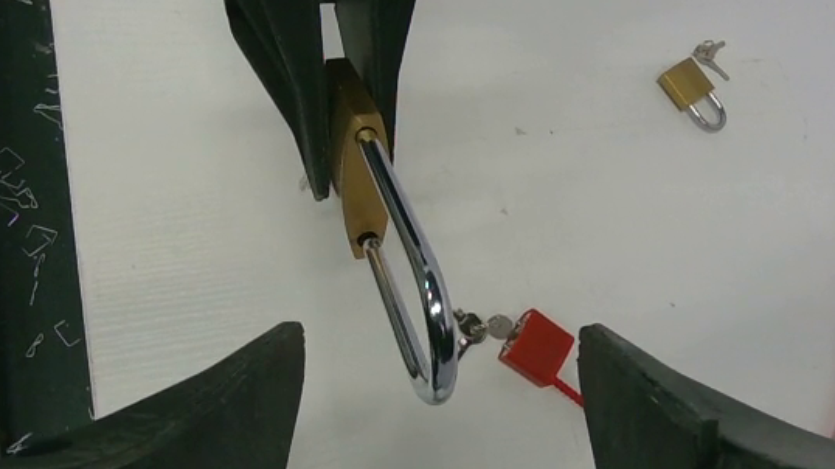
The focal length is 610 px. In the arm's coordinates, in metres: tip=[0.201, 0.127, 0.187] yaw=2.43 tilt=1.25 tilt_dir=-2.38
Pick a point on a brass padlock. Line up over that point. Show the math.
Brass padlock: at (683, 83)
Spot straight below the gripper: (440, 340)
Gap right in the image: about 0.239 m
Gap up in the image: about 0.255 m
Image right, in the arm's axes = (cos(yaw), sin(yaw)) = (cos(2.43), sin(2.43)) = (-0.757, 0.653)
Image up, in the arm's axes = (-sin(yaw), cos(yaw)) = (-0.653, -0.757)
Move = gap right * image right + gap up * image up = 0.239 * (-0.757, 0.653) + 0.255 * (-0.653, -0.757) = (-0.347, -0.037) m
Target = tip + move = (0.201, 0.127) + (-0.347, -0.037) = (-0.146, 0.090) m
Distance to move = sqrt((-0.347)^2 + (-0.037)^2) = 0.349 m
Lined up already (within 0.02 m)? 0.349 >= 0.02, so no
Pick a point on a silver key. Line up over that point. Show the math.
Silver key: at (705, 52)
Spot straight below the gripper: (440, 340)
Gap right in the image: about 0.272 m
Gap up in the image: about 0.298 m
Image right, in the arm's axes = (cos(yaw), sin(yaw)) = (cos(2.43), sin(2.43)) = (-0.757, 0.653)
Image up, in the arm's axes = (-sin(yaw), cos(yaw)) = (-0.653, -0.757)
Move = gap right * image right + gap up * image up = 0.272 * (-0.757, 0.653) + 0.298 * (-0.653, -0.757) = (-0.400, -0.048) m
Target = tip + move = (0.201, 0.127) + (-0.400, -0.048) = (-0.199, 0.079) m
Distance to move = sqrt((-0.400)^2 + (-0.048)^2) = 0.403 m
Lined up already (within 0.02 m)? 0.403 >= 0.02, so no
